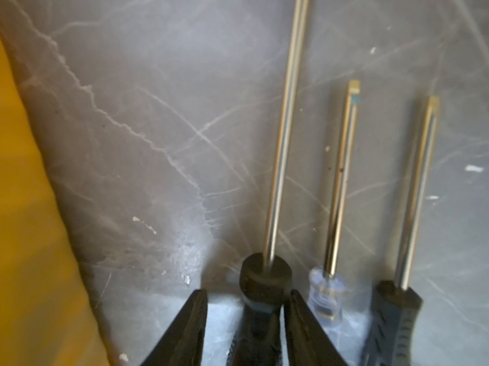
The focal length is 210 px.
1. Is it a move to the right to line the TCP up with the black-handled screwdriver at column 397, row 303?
Yes.
